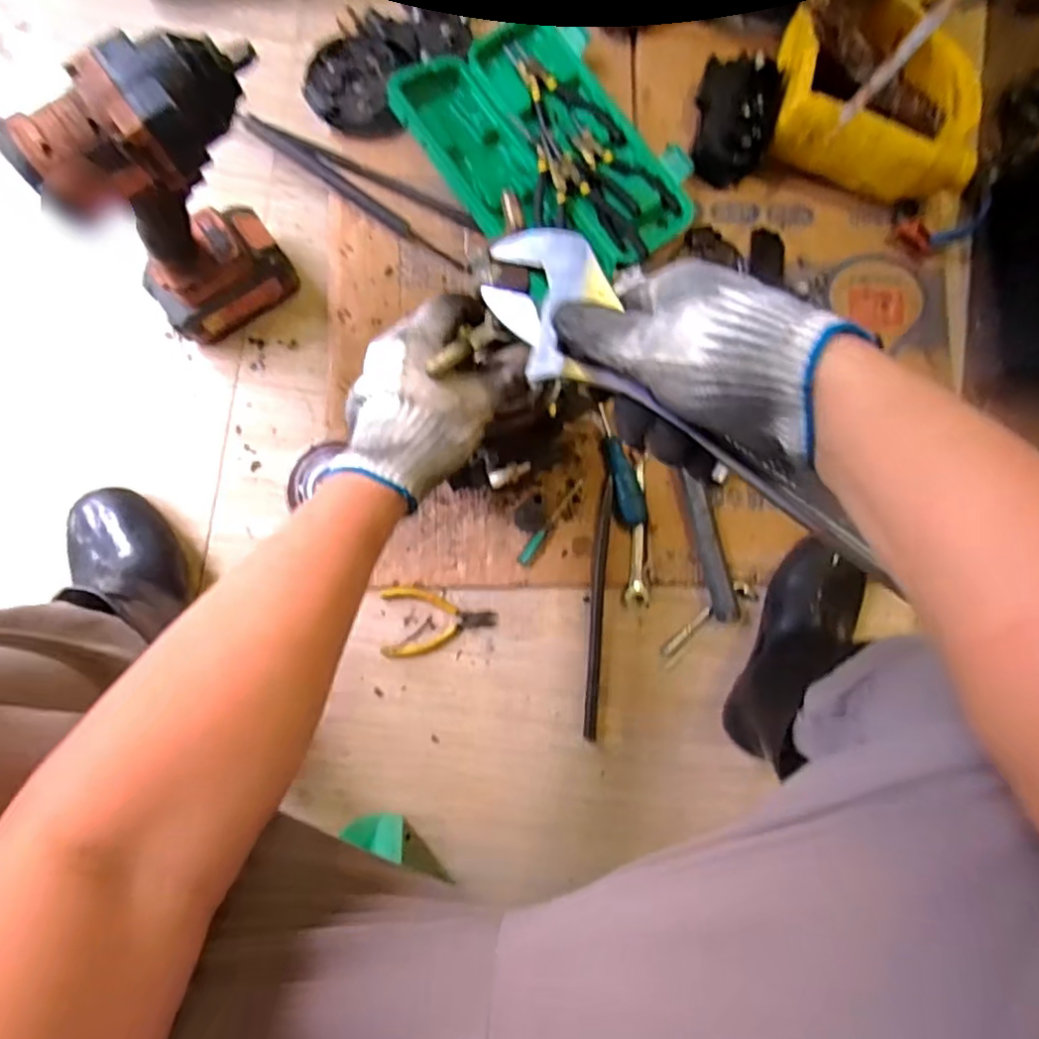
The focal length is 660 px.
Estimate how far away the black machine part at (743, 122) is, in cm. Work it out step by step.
Edge pixels: (753, 54), (720, 189)
Actual size parallel to the image plane ~ 14.7 cm
Size in pixels = sqrt((753 - 720)**2 + (189 - 54)**2) = 139 px
Distance from the camera = focal length * actual size / size in pixels = 660 * 14.7 / 139 = 69.8 cm
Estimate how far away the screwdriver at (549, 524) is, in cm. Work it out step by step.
Edge pixels: (578, 480), (520, 566)
Actual size parallel to the image plane ~ 10.6 cm
Size in pixels = sqrt((578 - 520)**2 + (566 - 480)**2) = 104 px
Distance from the camera = focal length * actual size / size in pixels = 660 * 10.6 / 104 = 67.3 cm
